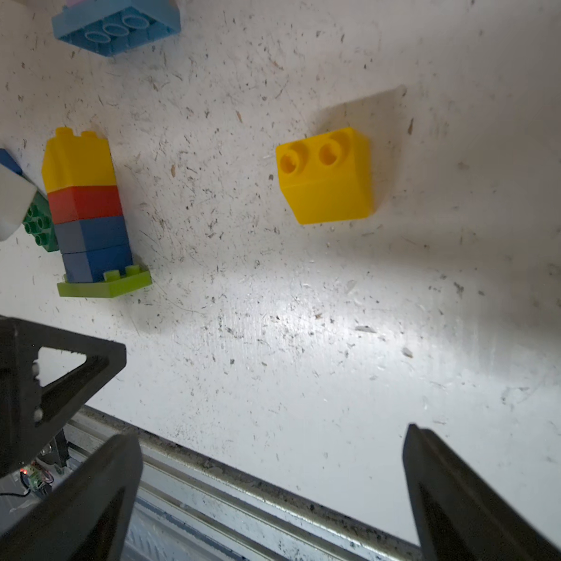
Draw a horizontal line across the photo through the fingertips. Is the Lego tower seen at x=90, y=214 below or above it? Above
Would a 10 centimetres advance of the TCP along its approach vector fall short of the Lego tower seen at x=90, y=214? Yes
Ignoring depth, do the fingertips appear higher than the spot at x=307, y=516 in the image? Yes
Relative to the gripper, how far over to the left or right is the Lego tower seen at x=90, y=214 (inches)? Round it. 4 inches left
